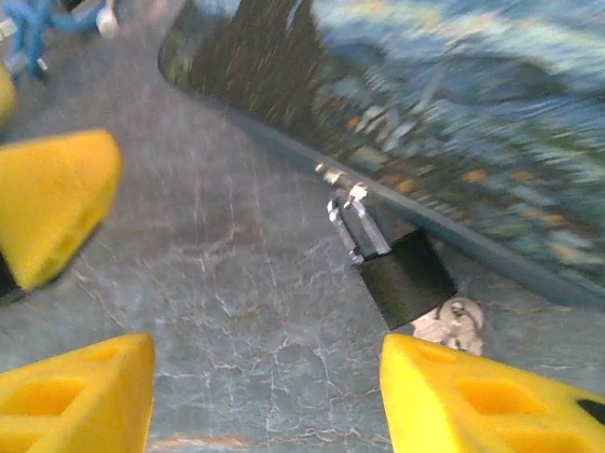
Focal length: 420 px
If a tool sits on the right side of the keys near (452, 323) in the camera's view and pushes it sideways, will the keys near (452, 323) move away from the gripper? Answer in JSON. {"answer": "no"}
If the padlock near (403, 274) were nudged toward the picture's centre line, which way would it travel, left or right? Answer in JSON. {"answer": "left"}
